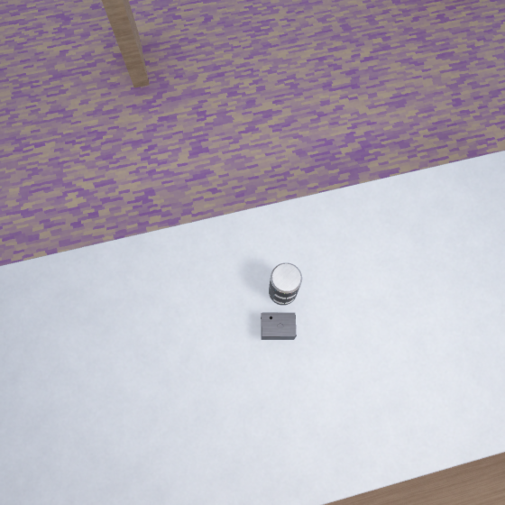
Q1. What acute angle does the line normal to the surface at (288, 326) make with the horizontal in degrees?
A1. 89

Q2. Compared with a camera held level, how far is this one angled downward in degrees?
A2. 71

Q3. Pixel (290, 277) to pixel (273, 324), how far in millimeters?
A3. 115

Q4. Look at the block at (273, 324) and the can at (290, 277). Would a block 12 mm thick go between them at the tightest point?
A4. yes

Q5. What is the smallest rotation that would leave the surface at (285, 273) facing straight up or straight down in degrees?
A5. 0

